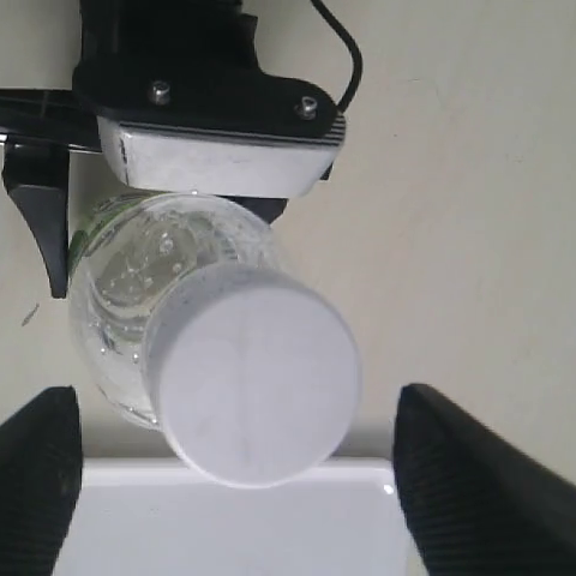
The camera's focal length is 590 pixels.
To reach the white bottle cap, how far do I go left or right, up or down, forward or back?
=> right: 0.2 cm / up: 1.9 cm / back: 0.6 cm
For alignment with the white tray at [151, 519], how should the TCP move across and up or down in its own frame?
=> left: 4.7 cm / down: 18.6 cm
How much further along its pointing direction must the tool tip go to reach the level of the white tray?
=> around 17.3 cm
